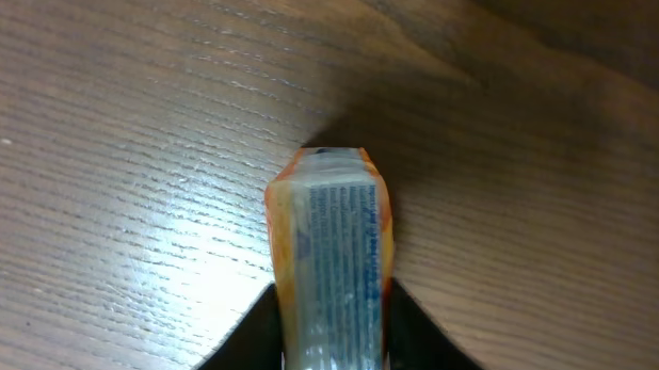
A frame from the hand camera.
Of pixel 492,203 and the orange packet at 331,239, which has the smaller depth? It's the orange packet at 331,239.
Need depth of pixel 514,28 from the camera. It's roughly 5 inches from the lens.
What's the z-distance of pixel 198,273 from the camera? Maybe 5 inches.
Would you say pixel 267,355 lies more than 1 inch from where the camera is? yes
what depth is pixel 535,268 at Looks like 5 inches.
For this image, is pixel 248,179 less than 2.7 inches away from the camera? no
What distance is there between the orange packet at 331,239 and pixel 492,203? Estimated: 3 inches.
